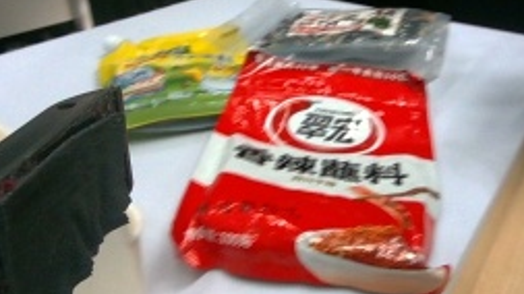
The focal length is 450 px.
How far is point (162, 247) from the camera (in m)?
0.243
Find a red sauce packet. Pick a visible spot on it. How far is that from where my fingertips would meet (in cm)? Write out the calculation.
Where the fingertips would meet: at (342, 121), depth ≈ 11.4 cm
Red sauce packet: at (309, 206), depth ≈ 24.3 cm
Forward = object depth - fingertip depth = 24.3 - 11.4 = 12.9 cm
Right of the fingertips ≈ -0.7 cm
Down from the fingertips ≈ 5.4 cm
Straight-line distance = sqrt(forward^2 + right^2 + down^2) = sqrt(12.9^2 + (-0.7)^2 + 5.4^2) = 14.0 cm
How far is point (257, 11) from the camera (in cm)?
55.3
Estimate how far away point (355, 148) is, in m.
0.316
